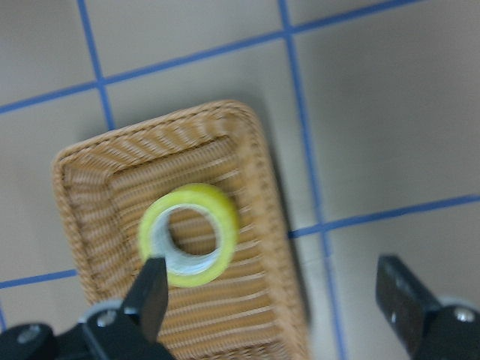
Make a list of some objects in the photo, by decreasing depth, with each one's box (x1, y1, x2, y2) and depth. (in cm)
brown wicker basket: [53, 100, 310, 359]; 44.6 cm
yellow tape roll: [139, 184, 239, 287]; 40.6 cm

